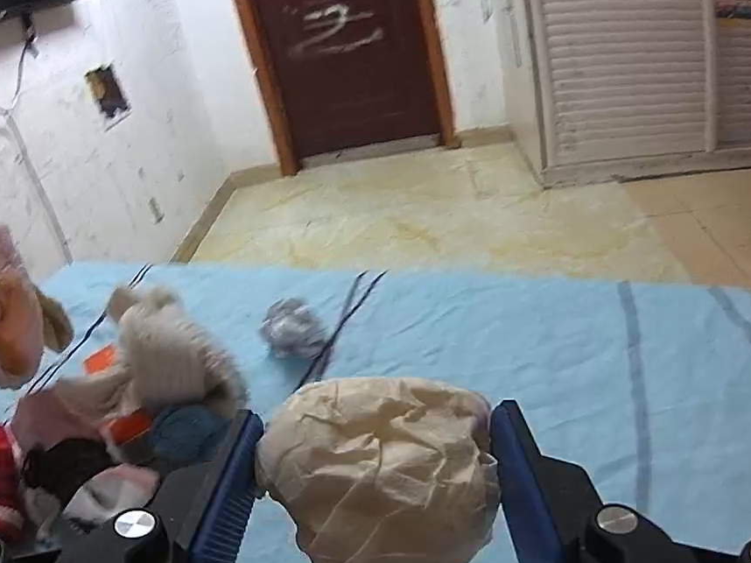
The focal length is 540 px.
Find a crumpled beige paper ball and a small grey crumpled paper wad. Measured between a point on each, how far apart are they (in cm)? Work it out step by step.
Crumpled beige paper ball: pixel (384, 482), depth ~ 9.6 cm
Small grey crumpled paper wad: pixel (291, 327), depth ~ 29.1 cm
Offset across the image ~ 4.9 cm
Depth offset = 29.1 - 9.6 = 19.5 cm
Distance = sqrt(offset across the image**2 + depth offset**2) = sqrt(4.9**2 + 19.5**2) = 20.1 cm
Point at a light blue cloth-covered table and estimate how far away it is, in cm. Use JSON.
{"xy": [633, 390], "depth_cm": 22.8}
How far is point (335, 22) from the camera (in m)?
2.292
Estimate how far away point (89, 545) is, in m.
0.069
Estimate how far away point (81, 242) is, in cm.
145.3
